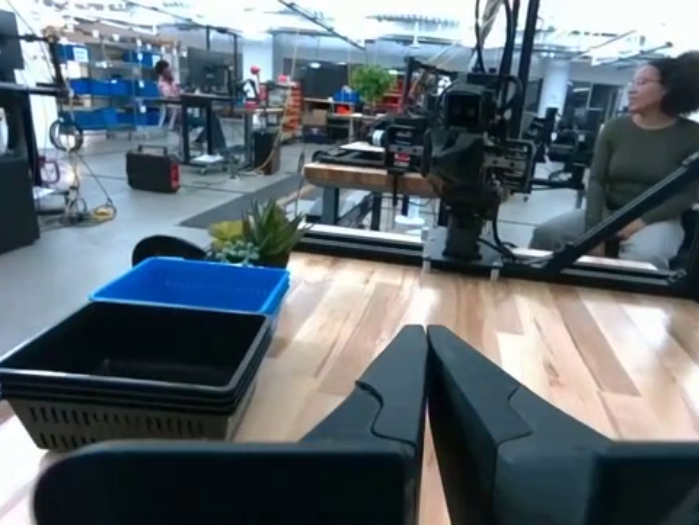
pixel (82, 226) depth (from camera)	3.8 m.
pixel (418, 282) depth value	0.7 m.
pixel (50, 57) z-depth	4.1 m.
